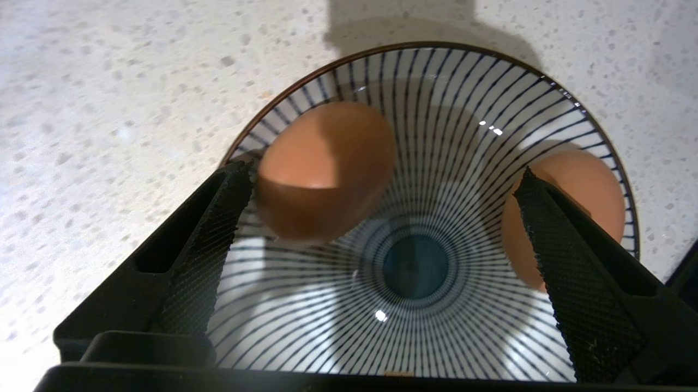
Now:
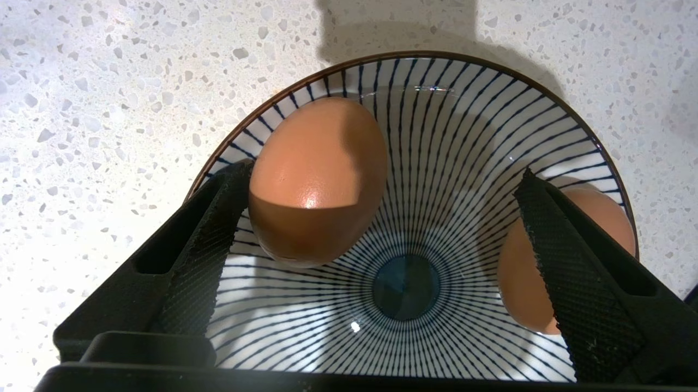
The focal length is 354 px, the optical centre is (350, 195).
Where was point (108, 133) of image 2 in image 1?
[117, 150]
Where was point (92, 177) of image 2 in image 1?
[108, 191]
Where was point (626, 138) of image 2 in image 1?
[611, 96]
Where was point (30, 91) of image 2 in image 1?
[45, 120]
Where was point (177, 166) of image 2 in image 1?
[182, 172]
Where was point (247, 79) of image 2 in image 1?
[236, 84]
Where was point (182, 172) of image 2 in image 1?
[188, 177]
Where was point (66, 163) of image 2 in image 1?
[84, 181]
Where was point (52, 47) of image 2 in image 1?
[59, 78]
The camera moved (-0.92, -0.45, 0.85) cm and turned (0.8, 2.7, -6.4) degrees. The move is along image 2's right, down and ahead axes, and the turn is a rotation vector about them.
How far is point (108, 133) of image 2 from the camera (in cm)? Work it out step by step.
In image 1: (117, 150)
Lens distortion: small
Corrected for the turn = (117, 150) rotated by (-0.8, -2.7, 6.4) degrees = (99, 126)
Parallax in x = 99 - 108 = -9 px, too small to triangulate
Depth by eye ≈ 13.7 cm
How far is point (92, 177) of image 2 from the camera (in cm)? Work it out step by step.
In image 1: (108, 191)
Lens distortion: small
Corrected for the turn = (108, 191) rotated by (-0.8, -2.7, 6.4) degrees = (85, 167)
Parallax in y = 167 - 177 = -10 px
Pixels from centre = 167 - 195 = -28 px
Depth = (focal length * move down - pixels from centre * move ahead) / parallax = (354 * (-0.45) - (-28) * 0.85) / (-10) = (-159.3 - (-23.8)) / (-10) = -135.5 / (-10) = 13.6 cm
